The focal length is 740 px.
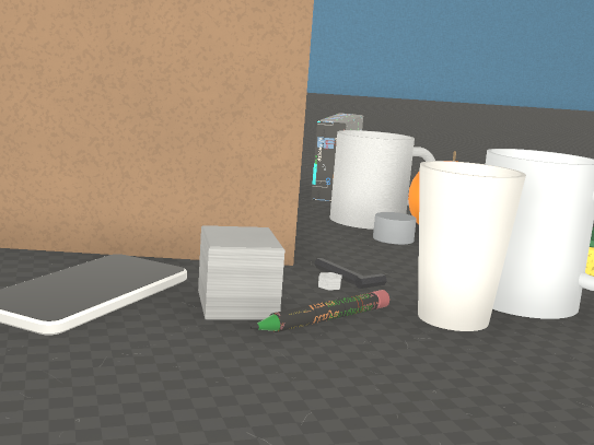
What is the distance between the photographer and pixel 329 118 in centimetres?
91.2

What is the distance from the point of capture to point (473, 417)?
356mm

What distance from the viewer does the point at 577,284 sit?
1.690 ft

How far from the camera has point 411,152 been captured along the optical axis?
0.757 m

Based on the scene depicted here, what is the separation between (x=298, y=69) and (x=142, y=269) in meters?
0.189

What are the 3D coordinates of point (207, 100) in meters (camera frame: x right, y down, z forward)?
(-0.068, -0.093, 0.562)

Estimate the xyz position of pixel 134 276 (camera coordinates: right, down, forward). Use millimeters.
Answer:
(-112, 37, 508)

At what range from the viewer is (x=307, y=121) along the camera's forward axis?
2.011 metres

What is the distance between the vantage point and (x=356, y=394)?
1.216 ft

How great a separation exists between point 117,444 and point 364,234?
447 millimetres

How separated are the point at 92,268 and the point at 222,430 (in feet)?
0.754

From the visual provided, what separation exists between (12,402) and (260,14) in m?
0.336

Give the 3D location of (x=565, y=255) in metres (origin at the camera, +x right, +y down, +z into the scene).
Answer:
(0.183, 0.022, 0.502)

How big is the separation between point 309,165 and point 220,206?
60.0 centimetres

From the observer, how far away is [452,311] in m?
0.470

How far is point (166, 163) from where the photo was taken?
572mm

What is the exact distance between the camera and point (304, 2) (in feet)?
1.805
